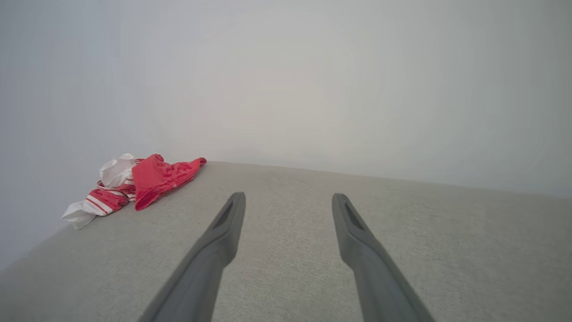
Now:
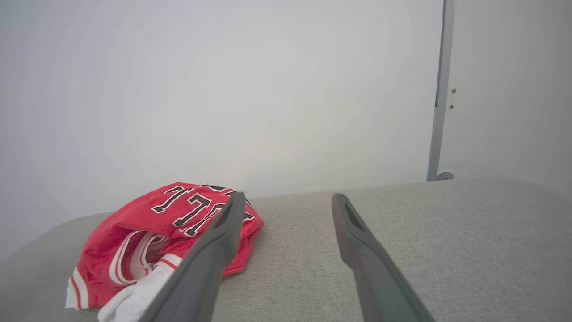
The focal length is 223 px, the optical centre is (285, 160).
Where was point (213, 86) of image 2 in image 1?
[343, 50]
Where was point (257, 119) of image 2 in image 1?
[382, 92]
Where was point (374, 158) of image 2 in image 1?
[517, 160]
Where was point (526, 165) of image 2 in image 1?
out of view
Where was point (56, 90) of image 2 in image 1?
[191, 42]
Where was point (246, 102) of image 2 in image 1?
[375, 71]
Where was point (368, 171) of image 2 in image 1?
[503, 173]
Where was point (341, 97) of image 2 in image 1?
[498, 78]
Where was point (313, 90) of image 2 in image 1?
[462, 66]
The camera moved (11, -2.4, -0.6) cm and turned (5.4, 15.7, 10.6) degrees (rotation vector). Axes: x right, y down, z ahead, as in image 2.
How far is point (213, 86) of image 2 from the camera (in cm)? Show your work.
In image 1: (343, 50)
Lens distortion: small
Without the rotation = (343, 50) rotated by (-5.4, -15.7, -10.6) degrees = (262, 74)
Disparity in x = 262 - 213 = 49 px
Pixels from centre = 262 - 285 = -23 px
Depth = (focal length * move right - pixels from centre * move ahead) / disparity = (223 * 11 - (-23) * (-0.6)) / 49 = (2453 - 13.8) / 49 = 2439.2 / 49 = 49.8 cm
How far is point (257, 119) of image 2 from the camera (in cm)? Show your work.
In image 1: (382, 92)
Lens distortion: small
Without the rotation = (382, 92) rotated by (-5.4, -15.7, -10.6) degrees = (304, 108)
Disparity in x = 304 - 257 = 47 px
Pixels from centre = 304 - 285 = 19 px
Depth = (focal length * move right - pixels from centre * move ahead) / disparity = (223 * 11 - 19 * (-0.6)) / 47 = (2453 - (-11.4)) / 47 = 2464.4 / 47 = 52.4 cm
